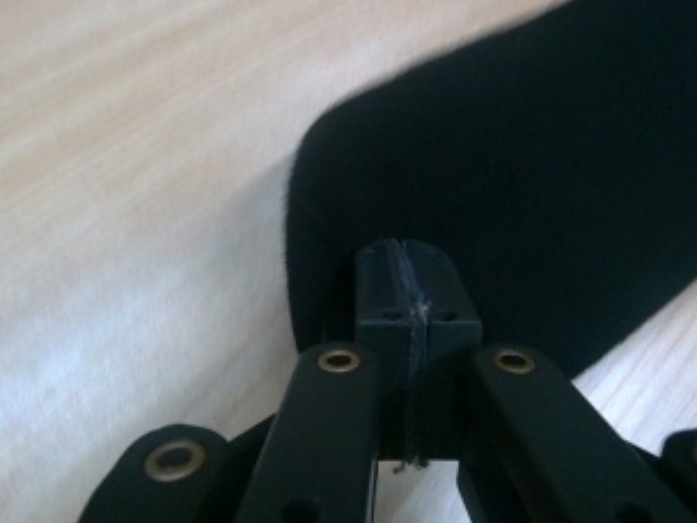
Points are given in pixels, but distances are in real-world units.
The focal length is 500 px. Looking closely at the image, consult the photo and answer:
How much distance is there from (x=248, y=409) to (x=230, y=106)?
78mm

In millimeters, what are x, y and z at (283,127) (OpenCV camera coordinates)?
(-17, -36, 132)

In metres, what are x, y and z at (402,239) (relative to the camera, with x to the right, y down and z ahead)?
(0.011, -0.004, 0.102)

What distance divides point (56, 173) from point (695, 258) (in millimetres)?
163

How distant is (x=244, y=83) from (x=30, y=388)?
0.090 m

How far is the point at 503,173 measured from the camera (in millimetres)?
115

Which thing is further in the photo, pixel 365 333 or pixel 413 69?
pixel 413 69

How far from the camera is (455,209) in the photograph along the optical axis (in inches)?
4.29

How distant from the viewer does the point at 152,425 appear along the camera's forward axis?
0.103 metres

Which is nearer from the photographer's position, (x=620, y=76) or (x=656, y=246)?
(x=656, y=246)

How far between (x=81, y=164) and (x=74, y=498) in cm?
7.6

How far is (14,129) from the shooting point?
0.124m

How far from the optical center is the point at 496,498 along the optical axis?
69 millimetres

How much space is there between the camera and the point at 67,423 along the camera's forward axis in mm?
101

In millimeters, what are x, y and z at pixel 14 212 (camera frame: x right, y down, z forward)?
(-78, -12, 116)

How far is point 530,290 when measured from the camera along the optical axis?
103mm

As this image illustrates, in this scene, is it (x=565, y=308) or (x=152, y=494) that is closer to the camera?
(x=152, y=494)

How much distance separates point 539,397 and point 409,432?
2.3 centimetres

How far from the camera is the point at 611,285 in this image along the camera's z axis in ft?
0.349

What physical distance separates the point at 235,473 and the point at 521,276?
7.0cm

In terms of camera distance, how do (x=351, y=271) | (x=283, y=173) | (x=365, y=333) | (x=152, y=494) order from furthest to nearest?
(x=283, y=173) → (x=351, y=271) → (x=365, y=333) → (x=152, y=494)

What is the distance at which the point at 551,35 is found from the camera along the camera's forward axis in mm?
146

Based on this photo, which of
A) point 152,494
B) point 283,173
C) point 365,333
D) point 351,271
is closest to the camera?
point 152,494
